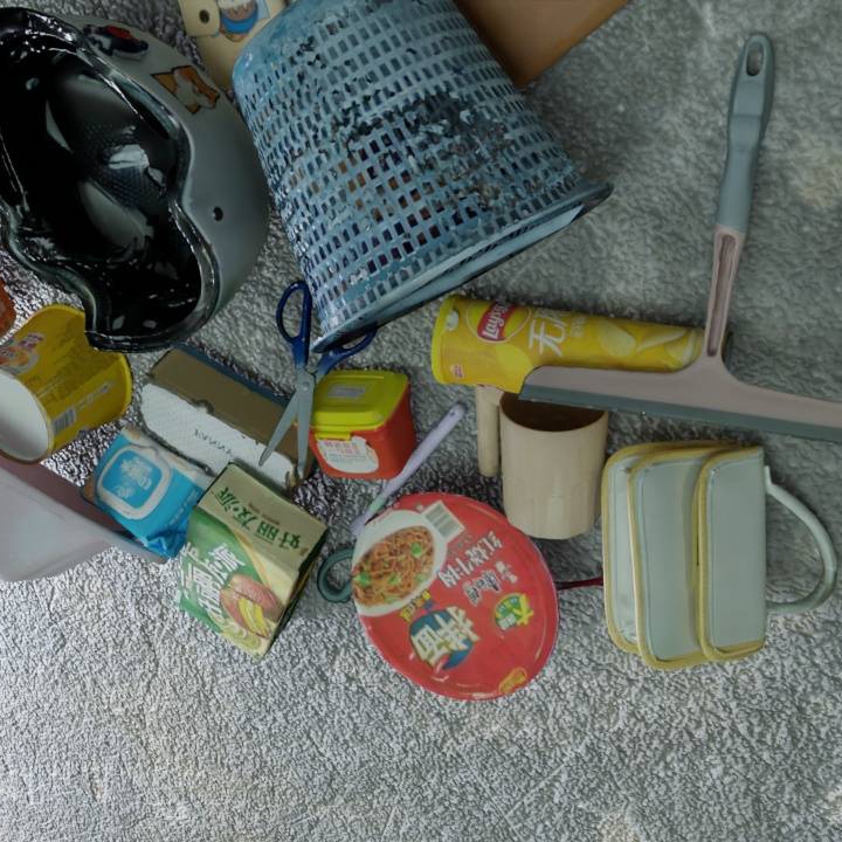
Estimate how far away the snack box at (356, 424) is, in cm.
92.1
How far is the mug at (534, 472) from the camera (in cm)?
85.9
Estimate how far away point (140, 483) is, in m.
1.01
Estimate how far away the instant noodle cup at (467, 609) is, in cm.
94.4
